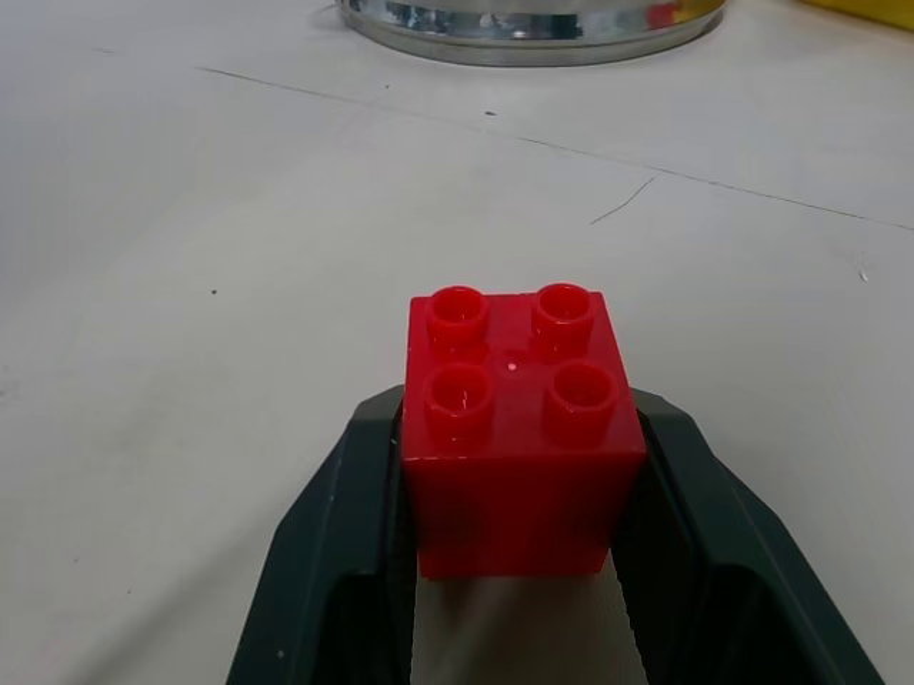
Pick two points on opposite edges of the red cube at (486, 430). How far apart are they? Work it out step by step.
Actual size ≈ 3.0 cm
Opposite edges: (401, 433), (638, 427)
Size in the image = √((638 - 401)² + (433 - 427)²) = 237 px
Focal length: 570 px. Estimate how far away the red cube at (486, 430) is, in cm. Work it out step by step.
Distance from the camera = focal length × actual size / size in the image = 570 × 3.0 / 237 = 7.2 cm
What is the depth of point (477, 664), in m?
0.085
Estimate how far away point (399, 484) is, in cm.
6.6
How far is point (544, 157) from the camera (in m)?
0.204
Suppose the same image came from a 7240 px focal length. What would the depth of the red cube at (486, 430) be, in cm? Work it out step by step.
Distance from the camera = focal length × actual size / size in the image = 7240 × 3.0 / 237 = 91.6 cm
